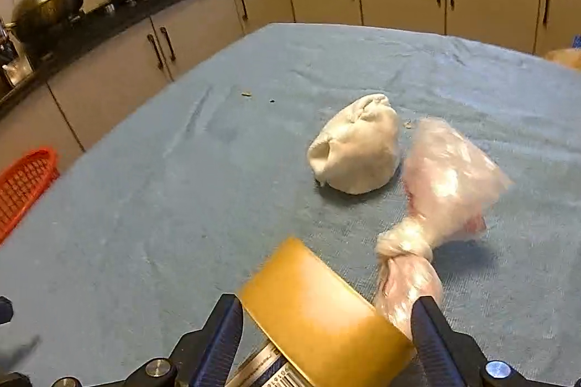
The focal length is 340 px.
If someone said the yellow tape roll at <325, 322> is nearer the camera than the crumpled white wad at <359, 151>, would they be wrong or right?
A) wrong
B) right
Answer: B
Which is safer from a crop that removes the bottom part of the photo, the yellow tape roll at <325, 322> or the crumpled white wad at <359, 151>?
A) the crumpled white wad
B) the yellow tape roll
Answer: A
